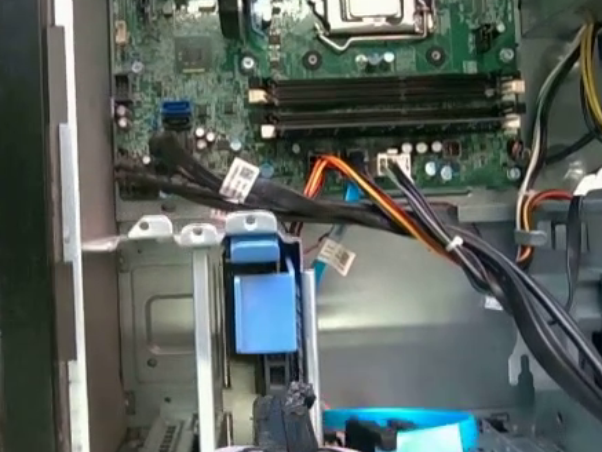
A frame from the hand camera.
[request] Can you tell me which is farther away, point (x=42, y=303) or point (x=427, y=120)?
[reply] point (x=427, y=120)
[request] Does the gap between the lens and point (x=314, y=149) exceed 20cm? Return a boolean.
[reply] True
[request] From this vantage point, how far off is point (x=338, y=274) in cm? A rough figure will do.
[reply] 35
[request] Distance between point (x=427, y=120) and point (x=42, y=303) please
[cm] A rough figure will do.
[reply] 22
